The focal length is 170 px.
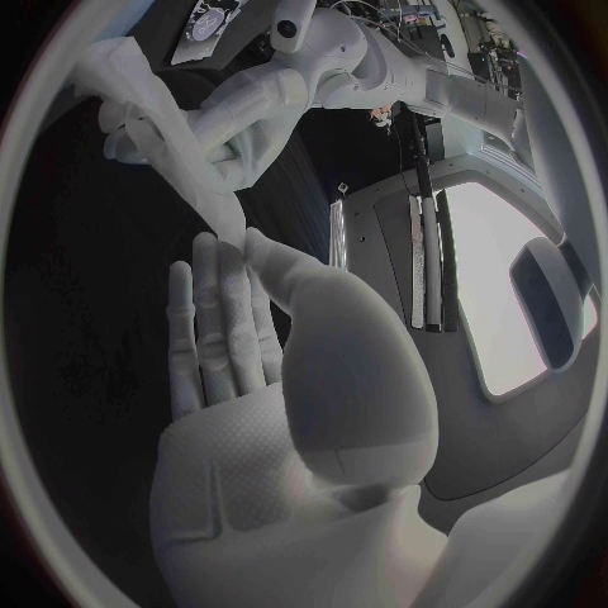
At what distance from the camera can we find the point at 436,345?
1022 mm

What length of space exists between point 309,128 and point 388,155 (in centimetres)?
124.3

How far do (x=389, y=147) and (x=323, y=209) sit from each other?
1350 millimetres

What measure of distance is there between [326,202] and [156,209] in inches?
99.10

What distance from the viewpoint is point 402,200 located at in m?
1.90

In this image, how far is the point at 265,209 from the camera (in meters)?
1.02

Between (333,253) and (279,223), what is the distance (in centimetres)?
106.0

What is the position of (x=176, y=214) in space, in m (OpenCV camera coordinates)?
(-0.449, -0.261, 0.500)

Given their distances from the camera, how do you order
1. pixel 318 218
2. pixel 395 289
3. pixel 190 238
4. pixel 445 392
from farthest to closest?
pixel 318 218
pixel 395 289
pixel 445 392
pixel 190 238

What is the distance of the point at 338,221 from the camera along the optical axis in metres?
2.40

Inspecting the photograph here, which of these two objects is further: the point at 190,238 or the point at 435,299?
the point at 190,238

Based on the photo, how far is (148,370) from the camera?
36.6 cm

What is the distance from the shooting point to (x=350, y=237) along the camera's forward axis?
6.939ft

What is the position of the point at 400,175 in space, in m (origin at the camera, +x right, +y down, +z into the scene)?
(1.616, -1.627, 2.135)

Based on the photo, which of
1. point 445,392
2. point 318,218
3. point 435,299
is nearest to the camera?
point 435,299

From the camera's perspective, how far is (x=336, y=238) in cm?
218.6

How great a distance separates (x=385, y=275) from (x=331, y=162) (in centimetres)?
173.2

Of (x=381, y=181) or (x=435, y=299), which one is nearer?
(x=435, y=299)

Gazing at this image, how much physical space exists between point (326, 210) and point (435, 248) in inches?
88.18

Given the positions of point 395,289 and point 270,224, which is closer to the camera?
point 270,224

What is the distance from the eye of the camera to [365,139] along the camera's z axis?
1980mm

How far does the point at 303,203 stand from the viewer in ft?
5.34

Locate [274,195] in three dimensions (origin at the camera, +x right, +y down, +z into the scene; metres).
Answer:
(-0.180, -0.632, 1.148)
